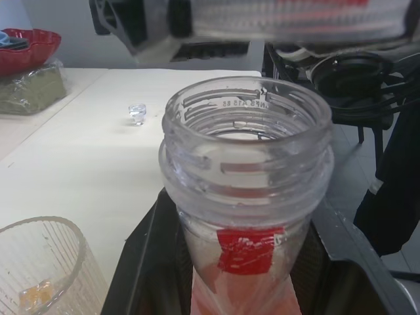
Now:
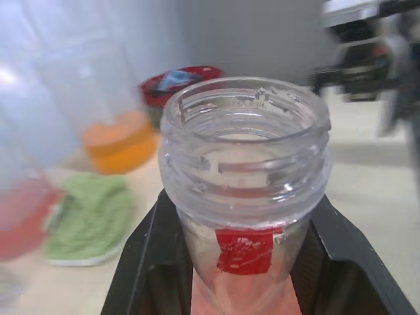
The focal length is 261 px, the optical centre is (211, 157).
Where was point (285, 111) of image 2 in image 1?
moved
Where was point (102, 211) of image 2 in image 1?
out of view
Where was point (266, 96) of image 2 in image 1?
moved
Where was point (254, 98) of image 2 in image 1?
moved
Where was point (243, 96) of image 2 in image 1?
moved
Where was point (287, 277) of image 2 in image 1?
on the gripper
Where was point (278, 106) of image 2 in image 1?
moved
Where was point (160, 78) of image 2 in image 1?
out of view
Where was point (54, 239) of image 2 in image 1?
out of view
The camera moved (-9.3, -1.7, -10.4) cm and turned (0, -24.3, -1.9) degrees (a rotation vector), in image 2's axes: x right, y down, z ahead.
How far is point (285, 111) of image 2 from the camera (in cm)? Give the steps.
Same point in image 1: it moved, so can't triangulate
Depth by eye ≈ 6.8 cm
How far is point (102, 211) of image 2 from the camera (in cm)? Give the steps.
Same point in image 1: out of view, so can't triangulate
Depth by eye ≈ 40.8 cm
